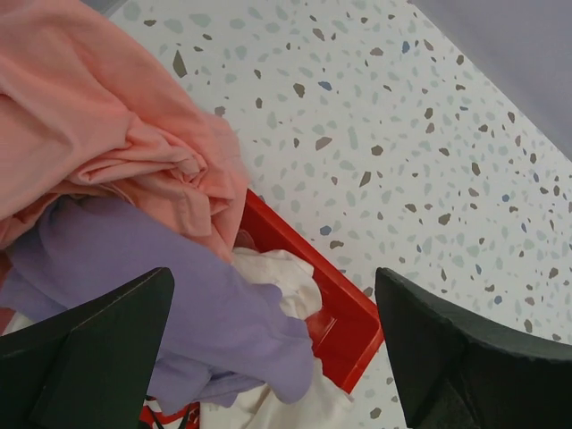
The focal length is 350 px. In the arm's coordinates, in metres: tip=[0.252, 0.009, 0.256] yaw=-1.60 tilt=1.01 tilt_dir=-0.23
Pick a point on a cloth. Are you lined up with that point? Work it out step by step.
Cloth: pixel (231, 341)
Where the gripper would land if it went straight down: (230, 271)
Gap right in the image ≈ -0.002 m
Gap up in the image ≈ -0.046 m
Image right, in the arm's axes = (cos(yaw), sin(yaw)) = (cos(-1.60), sin(-1.60)) = (-0.029, -1.000)
Image up, in the arm's axes = (-sin(yaw), cos(yaw)) = (1.000, -0.029)
Move = gap right × image right + gap up × image up = -0.002 × (-0.029, -1.000) + (-0.046) × (1.000, -0.029) = (-0.046, 0.003) m
New position = tip + move = (0.252, 0.009) + (-0.046, 0.003) = (0.206, 0.012) m
Length of the move = √((-0.046)² + 0.003²) = 0.046 m
Lined up (within 0.02 m)? 0.046 ≥ 0.02, so no
